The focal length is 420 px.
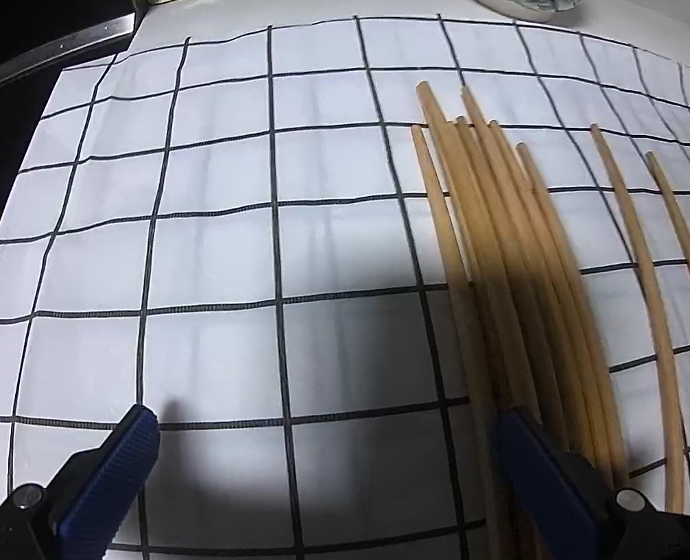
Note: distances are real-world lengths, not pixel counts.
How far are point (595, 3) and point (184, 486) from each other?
470 mm

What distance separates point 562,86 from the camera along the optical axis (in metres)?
0.193

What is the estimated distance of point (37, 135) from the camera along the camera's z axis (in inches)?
6.49

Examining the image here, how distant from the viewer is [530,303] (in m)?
0.136

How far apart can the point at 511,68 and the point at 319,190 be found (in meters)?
0.134

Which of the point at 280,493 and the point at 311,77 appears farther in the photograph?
the point at 311,77

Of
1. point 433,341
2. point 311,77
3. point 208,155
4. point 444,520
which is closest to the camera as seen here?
point 444,520

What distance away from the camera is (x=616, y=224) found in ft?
0.507

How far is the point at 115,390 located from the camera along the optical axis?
0.387 feet

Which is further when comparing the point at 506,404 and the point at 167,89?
the point at 167,89

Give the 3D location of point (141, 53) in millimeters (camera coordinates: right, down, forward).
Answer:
(-113, -129, 191)

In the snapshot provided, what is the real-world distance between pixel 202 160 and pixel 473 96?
0.426 ft

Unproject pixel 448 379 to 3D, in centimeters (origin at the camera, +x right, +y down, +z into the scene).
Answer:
(3.3, 3.1, 12.6)

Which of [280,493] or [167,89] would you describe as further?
[167,89]

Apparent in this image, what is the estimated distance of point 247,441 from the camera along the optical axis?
11.5cm

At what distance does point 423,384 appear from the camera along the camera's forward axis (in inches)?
4.92

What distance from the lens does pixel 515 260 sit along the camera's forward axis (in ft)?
0.470

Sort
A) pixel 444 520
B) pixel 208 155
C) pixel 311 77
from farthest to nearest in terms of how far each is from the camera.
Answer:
1. pixel 311 77
2. pixel 208 155
3. pixel 444 520

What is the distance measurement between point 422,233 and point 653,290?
0.102m

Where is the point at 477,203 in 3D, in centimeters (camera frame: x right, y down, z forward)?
(5.1, -3.0, 15.4)

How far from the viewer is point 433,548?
102 millimetres

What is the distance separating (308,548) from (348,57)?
0.681ft

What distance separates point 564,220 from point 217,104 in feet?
0.528
